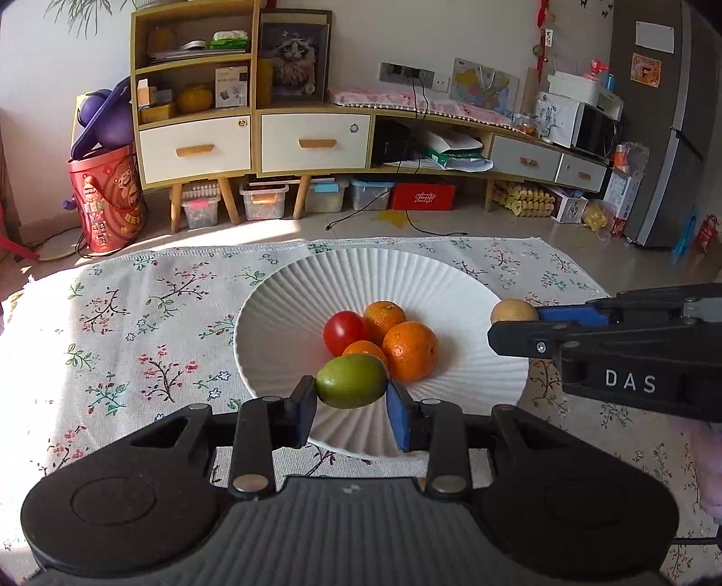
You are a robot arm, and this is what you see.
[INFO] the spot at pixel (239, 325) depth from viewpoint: 22.1 cm
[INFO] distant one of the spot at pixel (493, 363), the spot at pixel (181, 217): The spot at pixel (181, 217)
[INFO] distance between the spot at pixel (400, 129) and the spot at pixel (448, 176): 34.2 cm
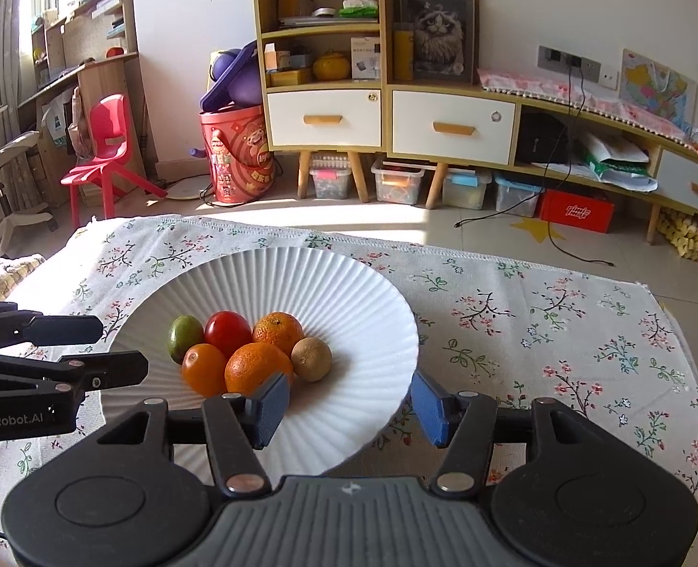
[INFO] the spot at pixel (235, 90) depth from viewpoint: 103.4 cm
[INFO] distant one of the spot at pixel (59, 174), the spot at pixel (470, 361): The spot at pixel (59, 174)
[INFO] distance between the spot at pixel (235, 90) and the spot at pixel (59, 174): 122.3 cm
